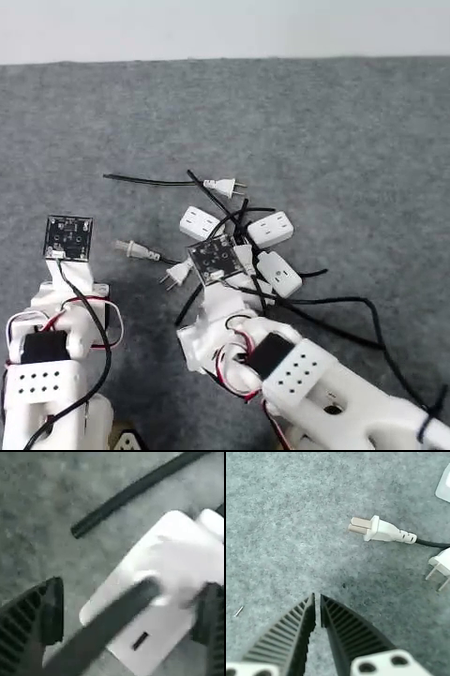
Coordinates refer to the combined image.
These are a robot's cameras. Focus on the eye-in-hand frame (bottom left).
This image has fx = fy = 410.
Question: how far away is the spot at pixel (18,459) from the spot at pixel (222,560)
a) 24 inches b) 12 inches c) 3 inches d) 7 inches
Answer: c) 3 inches

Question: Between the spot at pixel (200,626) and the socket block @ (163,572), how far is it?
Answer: 1 inch

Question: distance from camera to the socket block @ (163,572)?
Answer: 5 inches

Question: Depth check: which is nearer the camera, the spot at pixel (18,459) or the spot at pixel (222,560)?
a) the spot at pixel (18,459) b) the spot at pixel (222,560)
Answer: b) the spot at pixel (222,560)

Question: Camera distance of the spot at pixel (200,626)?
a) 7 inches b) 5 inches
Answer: b) 5 inches

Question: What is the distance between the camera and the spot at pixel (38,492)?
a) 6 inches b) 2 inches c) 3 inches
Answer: a) 6 inches

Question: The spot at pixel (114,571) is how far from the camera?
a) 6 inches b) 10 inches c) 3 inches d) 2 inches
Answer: a) 6 inches

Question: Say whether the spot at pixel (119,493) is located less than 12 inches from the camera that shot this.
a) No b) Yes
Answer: b) Yes

